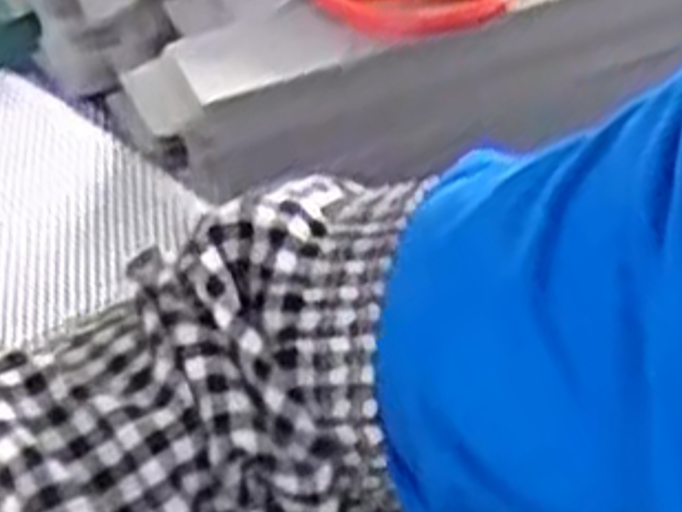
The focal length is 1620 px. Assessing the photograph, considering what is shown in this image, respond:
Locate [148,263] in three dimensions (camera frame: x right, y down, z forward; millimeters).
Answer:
(-48, 2, 413)

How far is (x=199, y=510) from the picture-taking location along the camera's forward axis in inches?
15.18

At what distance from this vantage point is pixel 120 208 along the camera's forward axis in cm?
79.3

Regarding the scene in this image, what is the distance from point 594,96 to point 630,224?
476 mm

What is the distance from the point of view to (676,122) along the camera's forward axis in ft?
1.02

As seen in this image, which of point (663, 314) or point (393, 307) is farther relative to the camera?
point (393, 307)

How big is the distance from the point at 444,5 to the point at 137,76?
16.1 centimetres

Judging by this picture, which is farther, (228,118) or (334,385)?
(228,118)

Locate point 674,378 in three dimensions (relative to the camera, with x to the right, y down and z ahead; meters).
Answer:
(0.063, 0.023, 0.302)

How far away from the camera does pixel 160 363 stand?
1.284ft

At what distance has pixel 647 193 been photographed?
31.6 centimetres

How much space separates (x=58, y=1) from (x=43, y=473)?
61.0cm

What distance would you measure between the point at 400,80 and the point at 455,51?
0.03 metres

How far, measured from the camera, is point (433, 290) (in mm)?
365

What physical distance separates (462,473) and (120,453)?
0.08 metres

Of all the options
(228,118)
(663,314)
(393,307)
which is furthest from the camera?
(228,118)

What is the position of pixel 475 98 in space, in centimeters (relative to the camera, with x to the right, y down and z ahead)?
(6.4, -7.6, 77.1)

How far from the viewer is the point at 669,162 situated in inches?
12.24

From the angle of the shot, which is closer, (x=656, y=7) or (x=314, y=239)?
(x=314, y=239)

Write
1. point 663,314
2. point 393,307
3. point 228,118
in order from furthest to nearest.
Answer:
point 228,118, point 393,307, point 663,314

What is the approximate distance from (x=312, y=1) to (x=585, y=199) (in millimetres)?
493

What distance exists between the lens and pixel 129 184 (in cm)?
79.2

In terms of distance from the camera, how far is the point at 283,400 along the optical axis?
38.3cm
